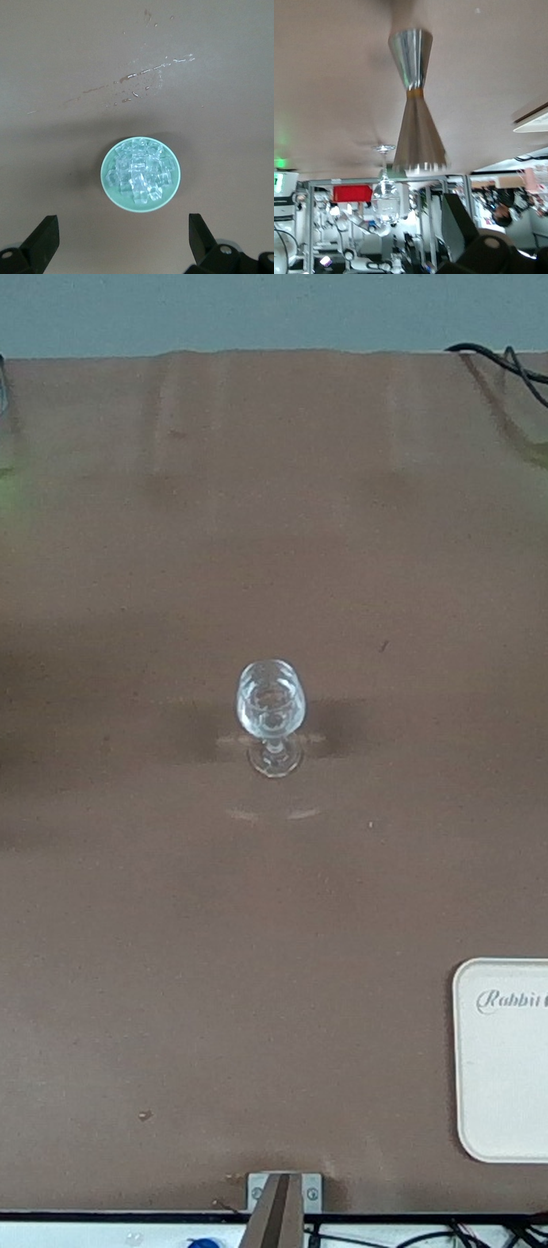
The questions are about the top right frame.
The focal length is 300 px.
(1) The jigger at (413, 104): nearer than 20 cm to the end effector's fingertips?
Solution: yes
